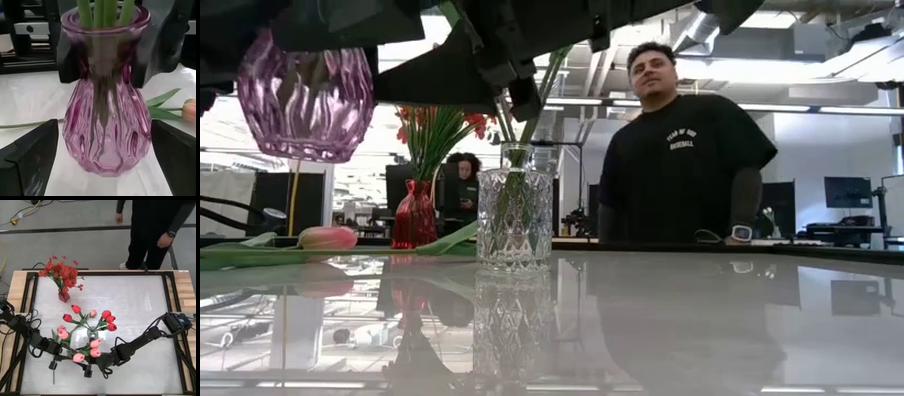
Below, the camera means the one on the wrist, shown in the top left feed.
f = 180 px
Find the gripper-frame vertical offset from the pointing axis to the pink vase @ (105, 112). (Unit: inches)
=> Up by 0.7 in.
